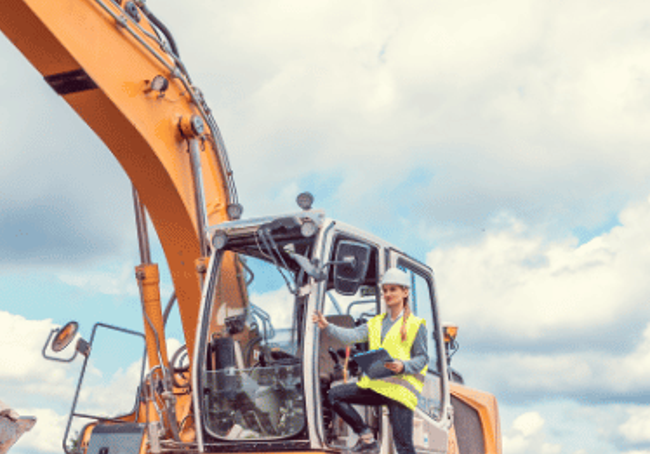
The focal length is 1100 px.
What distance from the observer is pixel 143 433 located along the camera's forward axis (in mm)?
7987

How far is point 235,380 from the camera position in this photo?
742 centimetres

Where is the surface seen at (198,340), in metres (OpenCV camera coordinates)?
(-0.87, 0.78, 7.52)

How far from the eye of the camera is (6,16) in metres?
7.48

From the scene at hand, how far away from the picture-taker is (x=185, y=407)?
8.21 meters

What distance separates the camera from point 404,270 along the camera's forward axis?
839cm

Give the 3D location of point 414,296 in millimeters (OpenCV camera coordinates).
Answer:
(683, 538, 8574)

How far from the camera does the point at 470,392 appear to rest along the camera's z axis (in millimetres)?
9999

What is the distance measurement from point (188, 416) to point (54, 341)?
119cm

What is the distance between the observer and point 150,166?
8378mm

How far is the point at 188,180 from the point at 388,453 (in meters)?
2.60

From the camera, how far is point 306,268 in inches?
288

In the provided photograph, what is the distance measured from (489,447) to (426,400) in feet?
6.70

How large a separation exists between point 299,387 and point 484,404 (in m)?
3.39

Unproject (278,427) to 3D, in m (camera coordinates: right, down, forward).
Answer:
(-0.30, 1.32, 7.23)

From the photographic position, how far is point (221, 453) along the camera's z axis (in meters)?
7.30

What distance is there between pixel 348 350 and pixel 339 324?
39 cm

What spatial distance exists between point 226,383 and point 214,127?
2412mm
